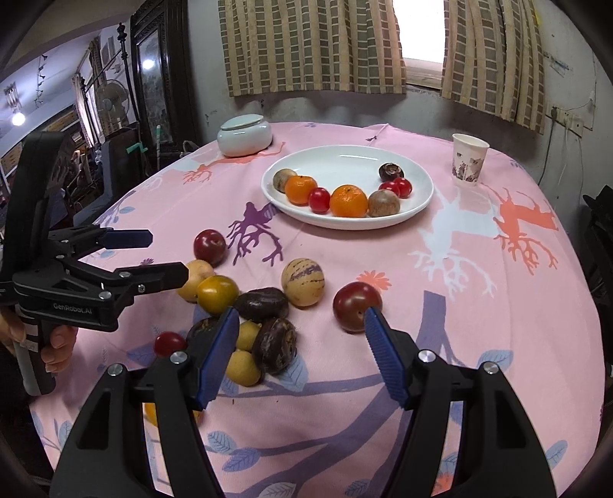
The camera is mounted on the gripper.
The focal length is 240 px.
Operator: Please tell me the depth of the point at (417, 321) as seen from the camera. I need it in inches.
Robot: 7.1 inches
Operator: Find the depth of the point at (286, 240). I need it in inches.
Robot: 10.9 inches
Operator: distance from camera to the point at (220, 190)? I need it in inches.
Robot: 15.4 inches
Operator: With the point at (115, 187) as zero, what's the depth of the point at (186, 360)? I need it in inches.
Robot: -53.5 inches
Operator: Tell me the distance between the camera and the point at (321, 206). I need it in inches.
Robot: 11.3 inches
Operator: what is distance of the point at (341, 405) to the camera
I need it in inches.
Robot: 5.6 inches
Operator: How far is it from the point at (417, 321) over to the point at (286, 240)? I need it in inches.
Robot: 6.6 inches
